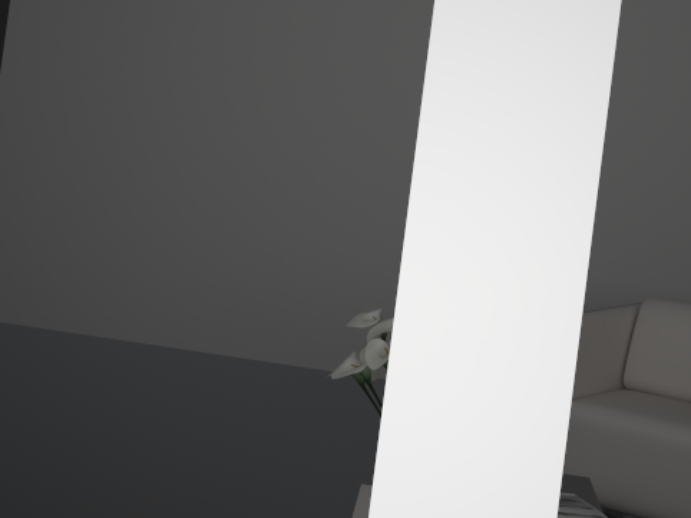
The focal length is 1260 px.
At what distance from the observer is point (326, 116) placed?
246 inches

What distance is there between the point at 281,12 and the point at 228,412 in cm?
210

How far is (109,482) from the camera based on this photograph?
412 centimetres

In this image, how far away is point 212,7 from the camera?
6285 mm

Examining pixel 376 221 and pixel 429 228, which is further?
pixel 376 221

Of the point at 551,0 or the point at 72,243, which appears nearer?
the point at 551,0

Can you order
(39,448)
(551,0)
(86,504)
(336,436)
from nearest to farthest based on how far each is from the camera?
(551,0), (86,504), (39,448), (336,436)

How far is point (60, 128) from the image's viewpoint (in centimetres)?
644

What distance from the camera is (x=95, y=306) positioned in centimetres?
649

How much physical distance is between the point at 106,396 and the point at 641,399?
2135mm

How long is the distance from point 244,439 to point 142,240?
1871 mm

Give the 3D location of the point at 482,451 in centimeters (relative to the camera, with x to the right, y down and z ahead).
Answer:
(6, 8, 55)

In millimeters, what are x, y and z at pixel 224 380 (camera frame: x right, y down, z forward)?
(-545, 542, 5833)

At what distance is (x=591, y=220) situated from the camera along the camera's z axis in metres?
0.54

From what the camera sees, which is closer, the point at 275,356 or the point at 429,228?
the point at 429,228

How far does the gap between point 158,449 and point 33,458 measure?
46 cm

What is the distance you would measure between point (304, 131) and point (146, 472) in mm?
2439

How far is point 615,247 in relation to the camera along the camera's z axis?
6.13 m

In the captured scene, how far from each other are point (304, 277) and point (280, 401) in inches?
36.8

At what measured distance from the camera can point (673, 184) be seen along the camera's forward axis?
6.07 meters

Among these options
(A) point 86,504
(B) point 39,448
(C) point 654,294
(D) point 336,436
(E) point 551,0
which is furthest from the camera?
(C) point 654,294

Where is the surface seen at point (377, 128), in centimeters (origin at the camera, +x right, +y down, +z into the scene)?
(16, -65, 623)

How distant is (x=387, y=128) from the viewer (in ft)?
20.4
